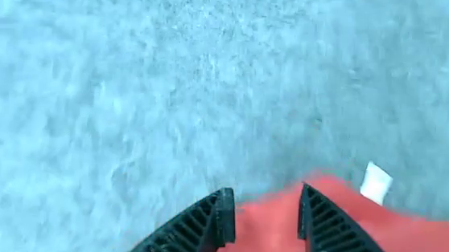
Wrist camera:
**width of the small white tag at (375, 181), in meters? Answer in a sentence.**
A grasp on the small white tag at (375, 181) requires a jaw opening of about 0.013 m.

